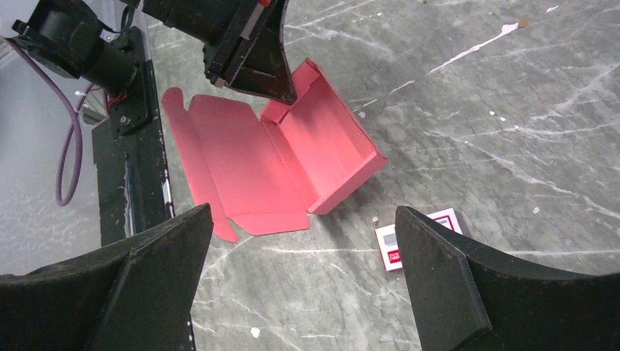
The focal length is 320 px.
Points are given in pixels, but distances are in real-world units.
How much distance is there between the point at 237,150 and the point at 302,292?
5.84 inches

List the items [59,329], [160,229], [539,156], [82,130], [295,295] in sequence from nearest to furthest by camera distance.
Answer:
[59,329]
[160,229]
[539,156]
[295,295]
[82,130]

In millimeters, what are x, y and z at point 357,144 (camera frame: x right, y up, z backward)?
(38, 27, -292)

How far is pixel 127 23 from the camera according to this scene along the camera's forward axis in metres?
0.54

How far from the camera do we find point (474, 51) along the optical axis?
0.31 metres

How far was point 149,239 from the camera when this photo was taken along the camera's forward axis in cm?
10.1

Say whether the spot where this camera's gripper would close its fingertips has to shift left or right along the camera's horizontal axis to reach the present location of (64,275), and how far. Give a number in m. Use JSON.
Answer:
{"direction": "left", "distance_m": 0.051}

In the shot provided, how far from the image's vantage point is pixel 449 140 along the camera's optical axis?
0.972ft

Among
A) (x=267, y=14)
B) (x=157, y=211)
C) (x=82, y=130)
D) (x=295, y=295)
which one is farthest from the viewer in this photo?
(x=82, y=130)

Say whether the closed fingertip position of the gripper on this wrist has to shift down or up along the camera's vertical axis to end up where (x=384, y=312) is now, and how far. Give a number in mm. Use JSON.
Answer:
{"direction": "down", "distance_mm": 101}

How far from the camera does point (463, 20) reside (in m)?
0.33

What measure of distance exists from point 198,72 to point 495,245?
0.42 m

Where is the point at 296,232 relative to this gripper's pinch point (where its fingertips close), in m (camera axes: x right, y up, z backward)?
(-0.014, -0.041, -0.175)

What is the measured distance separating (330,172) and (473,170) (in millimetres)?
129

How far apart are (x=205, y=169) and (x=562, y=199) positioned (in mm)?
286

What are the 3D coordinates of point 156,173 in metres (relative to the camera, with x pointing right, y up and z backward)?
(-0.211, 0.000, -0.419)

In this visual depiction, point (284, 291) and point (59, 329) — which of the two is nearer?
point (59, 329)

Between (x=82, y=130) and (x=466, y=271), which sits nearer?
(x=466, y=271)

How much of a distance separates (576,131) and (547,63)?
2.72 inches

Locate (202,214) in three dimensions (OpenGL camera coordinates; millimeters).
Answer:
(-50, -18, -140)

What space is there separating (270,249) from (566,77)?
31.8cm

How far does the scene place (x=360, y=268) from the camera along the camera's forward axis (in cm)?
29.1

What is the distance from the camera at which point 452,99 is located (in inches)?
12.05

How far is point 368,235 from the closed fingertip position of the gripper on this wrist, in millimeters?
163

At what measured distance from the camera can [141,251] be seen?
91 millimetres

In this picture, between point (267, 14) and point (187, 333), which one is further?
point (187, 333)

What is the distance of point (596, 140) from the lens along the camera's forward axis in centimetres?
25.4
